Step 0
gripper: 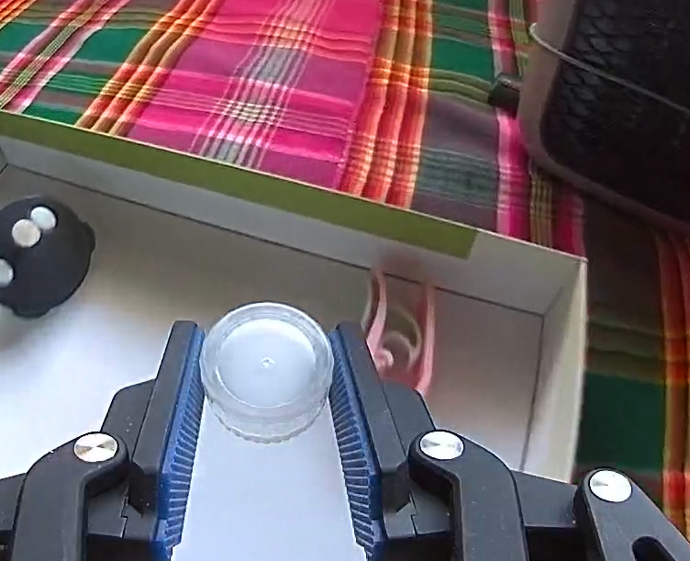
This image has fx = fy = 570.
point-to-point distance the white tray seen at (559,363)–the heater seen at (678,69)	0.11 meters
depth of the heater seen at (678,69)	0.17 meters
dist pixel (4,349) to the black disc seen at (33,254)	0.04 meters
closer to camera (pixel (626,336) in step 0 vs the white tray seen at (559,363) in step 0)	the white tray seen at (559,363) in step 0
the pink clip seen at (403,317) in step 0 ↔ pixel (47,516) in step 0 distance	0.13 meters
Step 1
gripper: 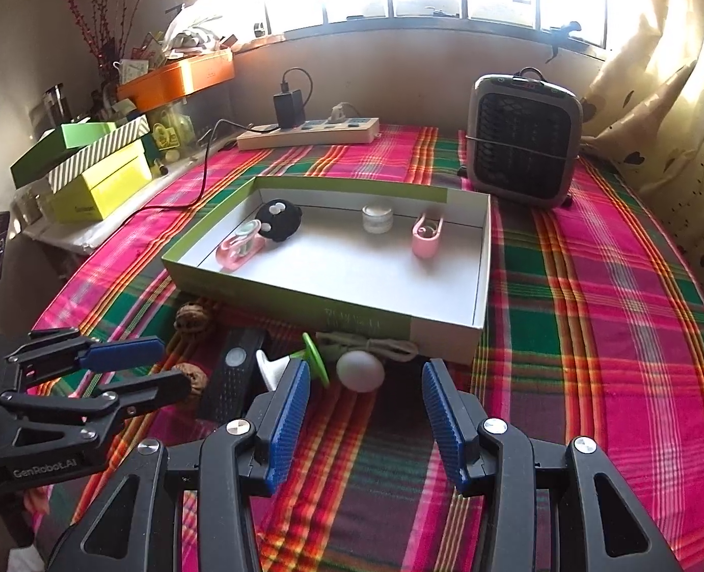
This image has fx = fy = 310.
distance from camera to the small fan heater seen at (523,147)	0.25 meters
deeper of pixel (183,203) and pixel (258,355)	pixel (183,203)
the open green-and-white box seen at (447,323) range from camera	0.15 meters
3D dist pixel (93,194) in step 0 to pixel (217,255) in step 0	0.06 meters
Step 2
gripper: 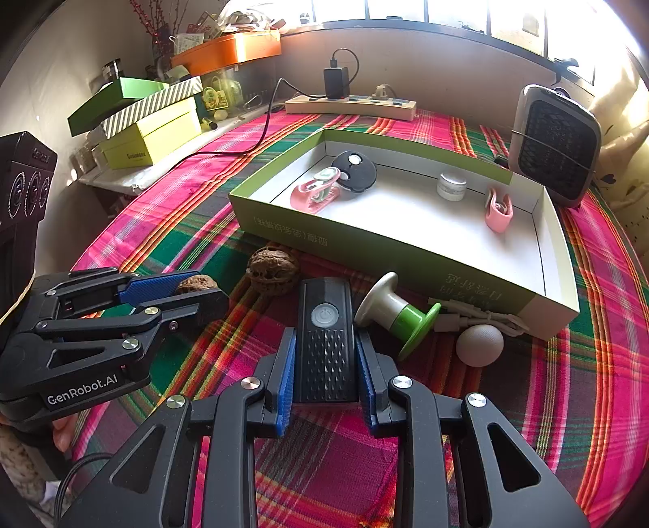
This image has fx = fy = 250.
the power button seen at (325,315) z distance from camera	0.11 meters
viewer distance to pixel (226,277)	0.16 meters
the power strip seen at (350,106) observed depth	0.38 meters
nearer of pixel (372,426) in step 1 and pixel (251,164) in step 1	pixel (372,426) in step 1
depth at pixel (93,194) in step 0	0.21 meters
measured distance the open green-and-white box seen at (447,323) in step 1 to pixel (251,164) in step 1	0.42 meters
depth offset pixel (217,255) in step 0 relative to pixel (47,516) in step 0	0.14 meters
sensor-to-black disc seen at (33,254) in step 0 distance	0.17 meters
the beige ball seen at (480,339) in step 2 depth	0.10 meters
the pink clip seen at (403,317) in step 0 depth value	0.18 meters
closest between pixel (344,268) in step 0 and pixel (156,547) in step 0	pixel (156,547) in step 0
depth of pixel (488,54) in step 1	0.41 meters
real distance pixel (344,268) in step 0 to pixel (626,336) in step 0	0.11 meters
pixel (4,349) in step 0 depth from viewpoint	0.17 meters
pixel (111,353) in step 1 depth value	0.14 meters
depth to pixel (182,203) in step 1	0.38 meters
